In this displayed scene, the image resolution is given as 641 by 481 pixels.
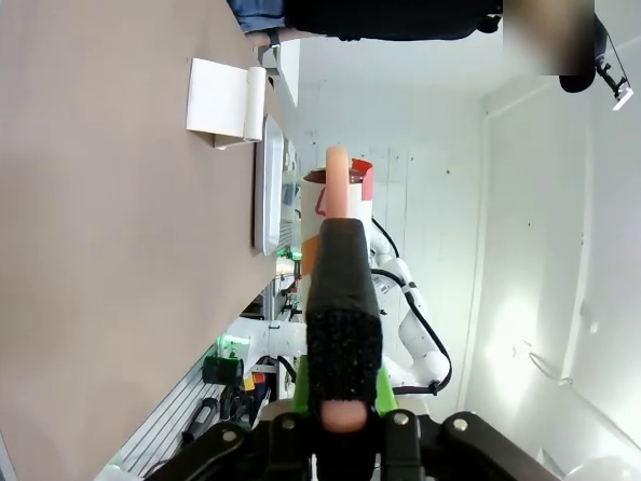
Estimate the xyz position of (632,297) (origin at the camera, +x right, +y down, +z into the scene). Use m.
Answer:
(1.659, 0.288, 1.594)

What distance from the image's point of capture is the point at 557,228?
244.1cm

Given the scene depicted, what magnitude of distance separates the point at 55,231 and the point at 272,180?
0.949 m

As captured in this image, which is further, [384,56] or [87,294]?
[384,56]

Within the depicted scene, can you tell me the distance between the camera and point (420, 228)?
397.7cm

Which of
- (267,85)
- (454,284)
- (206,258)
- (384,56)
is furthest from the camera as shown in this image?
(454,284)

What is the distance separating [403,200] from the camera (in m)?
3.991

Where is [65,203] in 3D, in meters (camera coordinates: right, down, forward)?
(-0.190, -0.029, 0.249)

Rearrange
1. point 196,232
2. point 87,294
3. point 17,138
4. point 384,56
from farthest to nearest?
point 384,56
point 196,232
point 87,294
point 17,138

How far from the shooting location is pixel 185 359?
502 mm

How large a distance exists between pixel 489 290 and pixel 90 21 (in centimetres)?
388.8

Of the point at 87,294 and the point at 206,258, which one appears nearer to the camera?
the point at 87,294

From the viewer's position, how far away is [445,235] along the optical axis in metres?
3.950

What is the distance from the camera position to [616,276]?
1.750 m

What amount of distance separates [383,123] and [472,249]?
5.304 ft

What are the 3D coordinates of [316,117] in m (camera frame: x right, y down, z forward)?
(-0.036, -1.314, 4.034)

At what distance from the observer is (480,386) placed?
11.480ft

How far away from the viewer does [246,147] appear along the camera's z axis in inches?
32.72

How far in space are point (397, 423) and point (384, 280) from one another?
1.326 meters

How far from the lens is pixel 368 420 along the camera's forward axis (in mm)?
103

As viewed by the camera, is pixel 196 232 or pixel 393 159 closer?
pixel 196 232

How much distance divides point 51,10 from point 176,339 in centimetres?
40.5

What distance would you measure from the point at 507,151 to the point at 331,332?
374.4 centimetres
